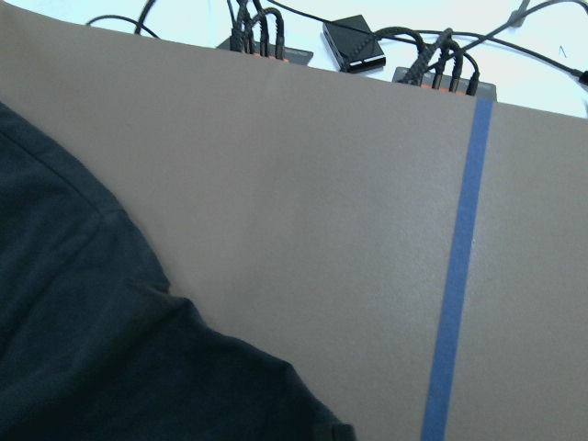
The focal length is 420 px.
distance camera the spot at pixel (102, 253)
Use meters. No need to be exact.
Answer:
0.24 m
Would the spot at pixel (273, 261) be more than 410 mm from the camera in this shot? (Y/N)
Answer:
N
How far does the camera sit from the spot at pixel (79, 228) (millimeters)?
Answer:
251 mm
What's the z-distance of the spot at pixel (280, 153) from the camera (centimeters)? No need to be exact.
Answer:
28 cm
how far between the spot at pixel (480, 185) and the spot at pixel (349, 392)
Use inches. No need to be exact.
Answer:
6 in
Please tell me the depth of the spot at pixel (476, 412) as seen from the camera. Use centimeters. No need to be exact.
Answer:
20 cm
